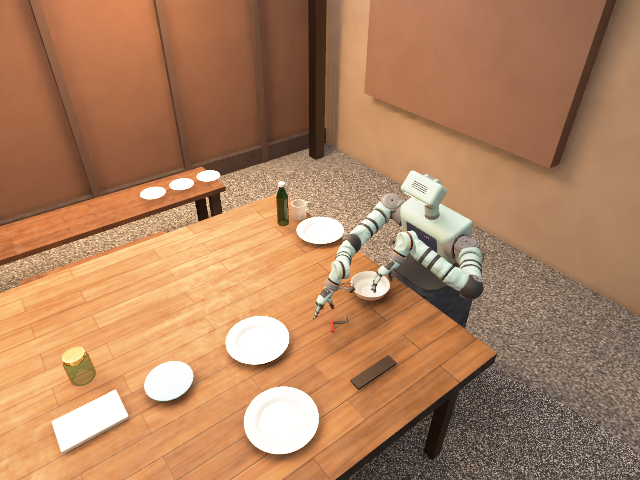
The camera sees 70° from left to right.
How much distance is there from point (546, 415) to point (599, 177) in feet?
5.155

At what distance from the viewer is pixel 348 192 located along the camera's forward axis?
14.555ft

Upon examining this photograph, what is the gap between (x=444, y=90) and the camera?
141.94 inches

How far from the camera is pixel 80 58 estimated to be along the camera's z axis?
3.496 m

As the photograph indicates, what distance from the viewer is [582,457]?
2.325m

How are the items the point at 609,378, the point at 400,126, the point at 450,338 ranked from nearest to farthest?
the point at 450,338 → the point at 609,378 → the point at 400,126

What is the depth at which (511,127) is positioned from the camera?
3258mm

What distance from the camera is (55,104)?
3541 mm

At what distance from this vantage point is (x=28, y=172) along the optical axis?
11.986 ft

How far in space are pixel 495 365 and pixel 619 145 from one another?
1.561 metres

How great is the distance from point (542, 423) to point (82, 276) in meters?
2.494

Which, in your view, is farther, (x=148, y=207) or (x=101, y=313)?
(x=148, y=207)

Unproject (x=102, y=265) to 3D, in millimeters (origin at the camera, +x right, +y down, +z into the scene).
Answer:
(-1084, 127, 2295)

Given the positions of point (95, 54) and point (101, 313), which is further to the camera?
point (95, 54)

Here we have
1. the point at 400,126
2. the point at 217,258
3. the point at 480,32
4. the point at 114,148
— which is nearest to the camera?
the point at 217,258

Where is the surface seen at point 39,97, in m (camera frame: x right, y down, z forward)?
(-2.105, -1.069, 3.455)

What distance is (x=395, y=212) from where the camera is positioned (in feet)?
7.270

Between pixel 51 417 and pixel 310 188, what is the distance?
3202mm

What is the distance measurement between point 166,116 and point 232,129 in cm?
69.0

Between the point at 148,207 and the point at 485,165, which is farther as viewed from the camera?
the point at 485,165

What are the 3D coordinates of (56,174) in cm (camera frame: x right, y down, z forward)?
(-216.8, -53.9, 378.8)

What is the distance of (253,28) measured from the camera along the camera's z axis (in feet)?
13.594

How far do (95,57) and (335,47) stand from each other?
88.01 inches
